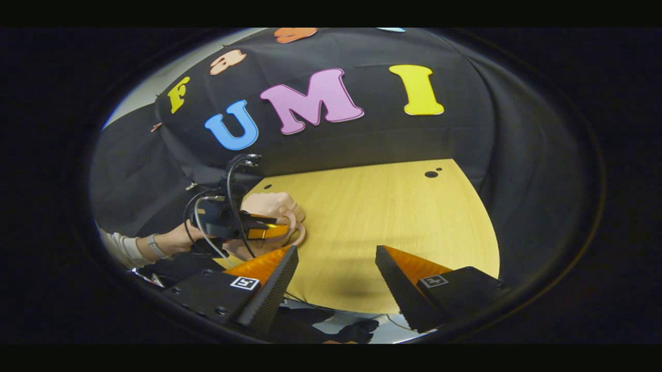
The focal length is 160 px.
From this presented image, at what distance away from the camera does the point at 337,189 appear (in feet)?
2.151

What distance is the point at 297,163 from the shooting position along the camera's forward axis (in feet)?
2.666

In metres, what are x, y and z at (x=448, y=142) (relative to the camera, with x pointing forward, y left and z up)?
(0.504, -0.538, 0.290)

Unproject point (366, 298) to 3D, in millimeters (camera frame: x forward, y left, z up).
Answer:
(266, -79, -252)

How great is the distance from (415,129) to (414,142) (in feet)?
0.247

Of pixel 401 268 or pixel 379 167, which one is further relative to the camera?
pixel 379 167

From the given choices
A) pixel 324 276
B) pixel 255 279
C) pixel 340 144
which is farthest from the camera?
pixel 340 144

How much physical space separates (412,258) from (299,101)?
2.293 feet

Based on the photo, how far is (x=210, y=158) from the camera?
69.7 centimetres

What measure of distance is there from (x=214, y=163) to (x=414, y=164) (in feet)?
3.643

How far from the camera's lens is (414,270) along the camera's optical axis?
0.301 feet

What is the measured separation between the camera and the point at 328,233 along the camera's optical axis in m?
0.482

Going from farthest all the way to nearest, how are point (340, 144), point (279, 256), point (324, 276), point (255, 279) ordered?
point (340, 144)
point (324, 276)
point (279, 256)
point (255, 279)

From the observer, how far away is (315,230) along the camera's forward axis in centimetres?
50.7

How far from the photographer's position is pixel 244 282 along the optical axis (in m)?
0.068

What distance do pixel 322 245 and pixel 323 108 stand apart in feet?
1.926

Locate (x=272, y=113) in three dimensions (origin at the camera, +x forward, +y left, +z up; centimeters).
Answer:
(58.3, 27.6, 44.8)

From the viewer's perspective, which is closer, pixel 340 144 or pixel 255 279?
pixel 255 279

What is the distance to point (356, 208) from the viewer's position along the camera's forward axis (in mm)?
534

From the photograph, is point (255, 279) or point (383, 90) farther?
point (383, 90)

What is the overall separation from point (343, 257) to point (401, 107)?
2.092 ft

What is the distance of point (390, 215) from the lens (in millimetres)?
459

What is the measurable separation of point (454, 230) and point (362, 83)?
0.646 meters
